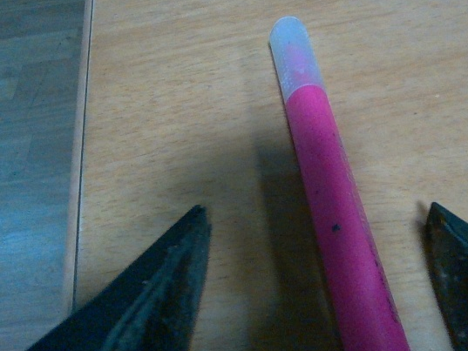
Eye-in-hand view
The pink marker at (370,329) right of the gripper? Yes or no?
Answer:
Yes.
